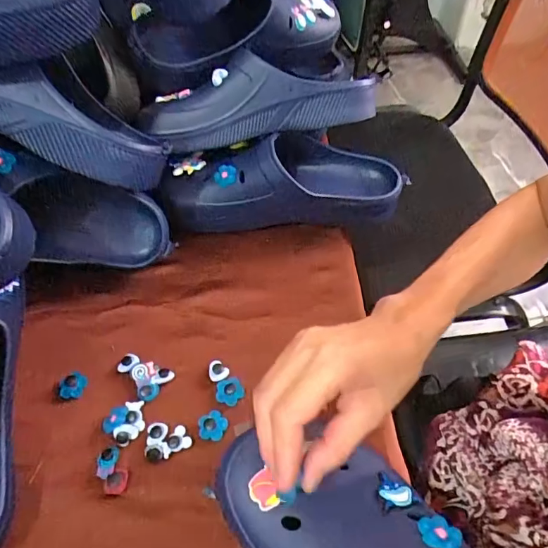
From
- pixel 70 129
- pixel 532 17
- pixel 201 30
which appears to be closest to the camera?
pixel 70 129

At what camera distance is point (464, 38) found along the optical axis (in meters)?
1.914

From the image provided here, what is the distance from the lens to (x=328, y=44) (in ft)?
1.901

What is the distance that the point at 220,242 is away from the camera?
507mm

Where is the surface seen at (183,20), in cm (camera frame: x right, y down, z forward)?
(-10.1, -28.2, 49.6)

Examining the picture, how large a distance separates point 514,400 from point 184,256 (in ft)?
1.178

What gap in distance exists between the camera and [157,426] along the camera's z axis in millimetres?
387

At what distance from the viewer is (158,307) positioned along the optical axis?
18.51 inches

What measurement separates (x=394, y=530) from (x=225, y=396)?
181 mm

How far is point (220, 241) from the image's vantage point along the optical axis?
50.7cm

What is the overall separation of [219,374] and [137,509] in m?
0.125

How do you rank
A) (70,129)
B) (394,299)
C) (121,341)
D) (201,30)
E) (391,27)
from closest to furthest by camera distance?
(394,299) → (70,129) → (121,341) → (201,30) → (391,27)

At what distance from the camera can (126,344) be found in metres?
0.445

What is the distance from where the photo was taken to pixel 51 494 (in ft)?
1.195

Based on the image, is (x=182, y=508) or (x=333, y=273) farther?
(x=333, y=273)

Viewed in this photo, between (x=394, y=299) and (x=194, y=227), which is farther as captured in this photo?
(x=194, y=227)

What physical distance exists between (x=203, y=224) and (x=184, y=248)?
0.035 metres

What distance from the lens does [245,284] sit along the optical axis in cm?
47.6

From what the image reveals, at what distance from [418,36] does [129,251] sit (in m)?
1.972

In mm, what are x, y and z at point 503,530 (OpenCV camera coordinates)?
(180, 201, 350)

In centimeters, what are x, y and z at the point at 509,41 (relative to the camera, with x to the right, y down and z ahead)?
(44.0, -43.4, 83.4)

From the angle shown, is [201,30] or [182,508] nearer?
[182,508]

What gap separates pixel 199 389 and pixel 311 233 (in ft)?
0.700
